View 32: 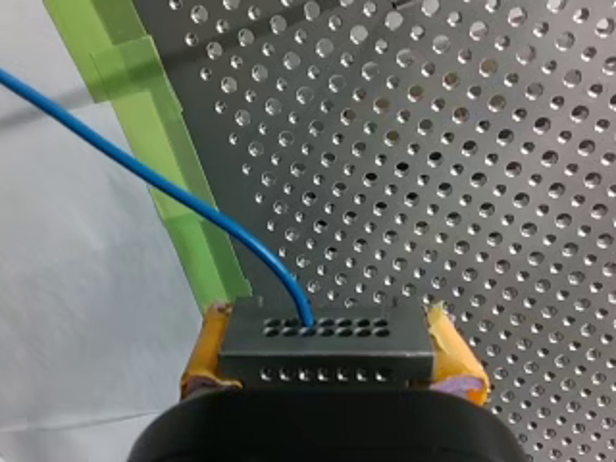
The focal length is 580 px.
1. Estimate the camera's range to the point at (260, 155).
Relative to the camera, the point at (260, 155) sits at a depth of 357 mm.
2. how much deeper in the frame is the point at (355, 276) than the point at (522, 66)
The point at (355, 276) is more remote from the camera than the point at (522, 66) by 67 mm.
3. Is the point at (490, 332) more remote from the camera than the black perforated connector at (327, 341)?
yes
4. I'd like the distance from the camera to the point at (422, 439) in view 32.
Looking through the camera, the point at (422, 439) in view 32 is about 78 mm away.
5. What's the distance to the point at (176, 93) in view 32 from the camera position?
The point at (176, 93) in view 32 is at a depth of 349 mm.
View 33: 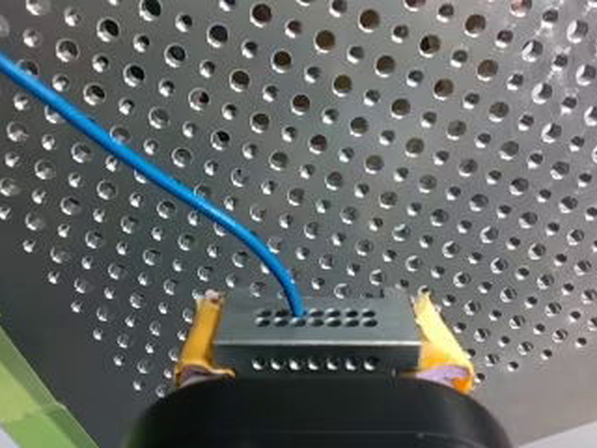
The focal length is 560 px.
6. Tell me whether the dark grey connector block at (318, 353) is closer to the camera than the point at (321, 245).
yes
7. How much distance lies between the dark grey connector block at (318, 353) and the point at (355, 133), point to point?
Measured in 3D, the distance from the dark grey connector block at (318, 353) to the point at (355, 133) is 170 mm.
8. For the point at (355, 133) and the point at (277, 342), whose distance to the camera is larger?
Given the point at (355, 133) and the point at (277, 342), the farther one from the lens is the point at (355, 133).
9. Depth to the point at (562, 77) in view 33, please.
The camera's distance to the point at (562, 77) in view 33 comes out to 251 mm.
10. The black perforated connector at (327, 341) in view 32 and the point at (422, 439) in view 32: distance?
As the crow flies, the black perforated connector at (327, 341) in view 32 to the point at (422, 439) in view 32 is 36 mm.
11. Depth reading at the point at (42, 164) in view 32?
From the lens, the point at (42, 164) in view 32 is about 385 mm away.
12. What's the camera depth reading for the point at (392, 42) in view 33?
From where the picture was taken, the point at (392, 42) in view 33 is about 241 mm away.
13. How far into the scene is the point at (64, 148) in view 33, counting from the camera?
The image puts the point at (64, 148) in view 33 at a depth of 258 mm.
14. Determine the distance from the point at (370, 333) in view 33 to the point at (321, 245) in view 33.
Taking depth into account, the point at (370, 333) in view 33 and the point at (321, 245) in view 33 are 178 mm apart.
